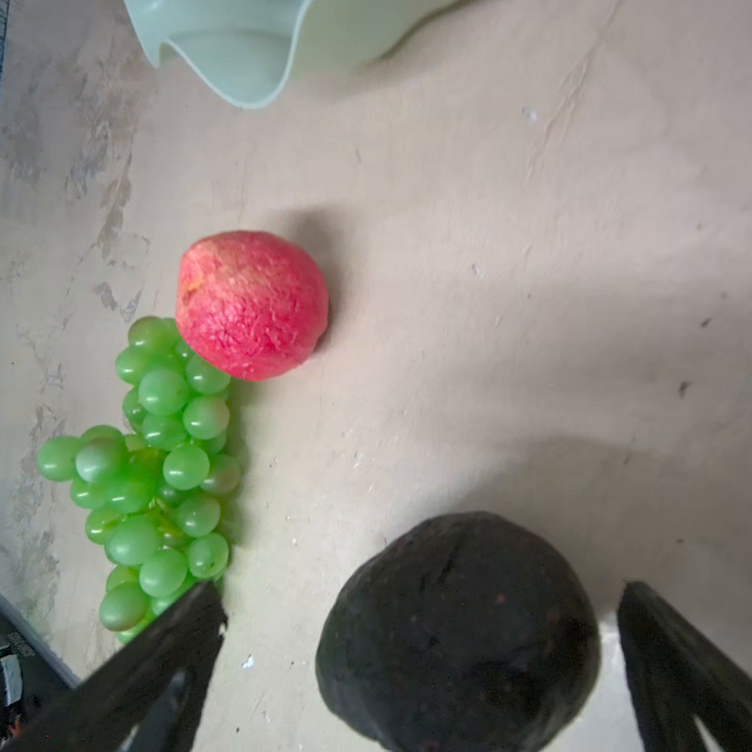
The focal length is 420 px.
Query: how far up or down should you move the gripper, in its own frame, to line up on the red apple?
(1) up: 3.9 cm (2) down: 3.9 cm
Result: (1) up: 3.9 cm
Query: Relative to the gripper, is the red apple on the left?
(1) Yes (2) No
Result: (1) Yes
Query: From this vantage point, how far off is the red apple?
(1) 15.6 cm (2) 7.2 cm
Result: (1) 15.6 cm
